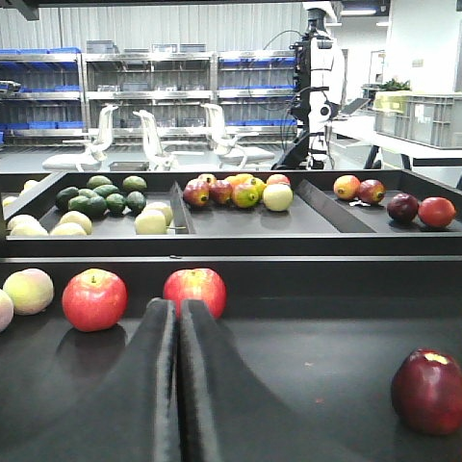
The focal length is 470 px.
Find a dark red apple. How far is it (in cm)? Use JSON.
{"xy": [430, 390], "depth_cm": 49.4}
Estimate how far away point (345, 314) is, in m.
0.792
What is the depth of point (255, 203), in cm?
143.4
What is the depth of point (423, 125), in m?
2.102
